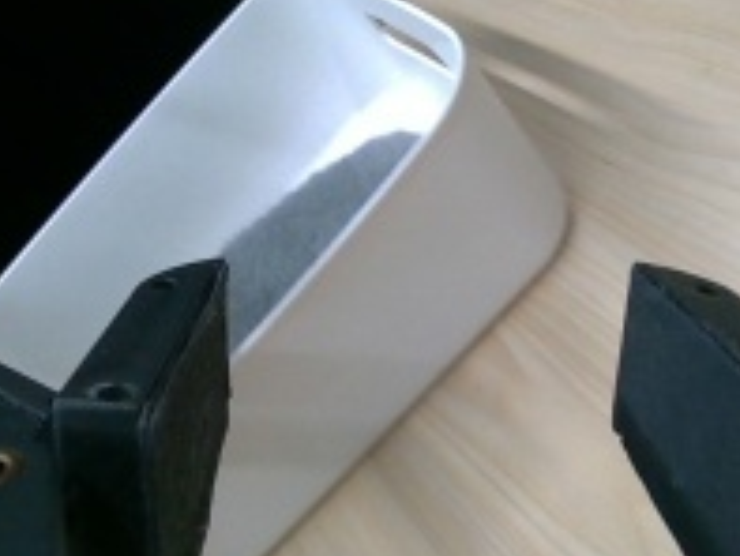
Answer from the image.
### Of the two, the spot at (614, 204) and the spot at (655, 324), which one is farther back?
The spot at (614, 204) sits farther back.

### The spot at (508, 426) is it farther from camera than the spot at (685, 343)? Yes or no?
yes

### between the spot at (370, 170) and the spot at (140, 355) which is further from camera
The spot at (370, 170).

### Range to the spot at (388, 302)?
Around 28.5 cm.

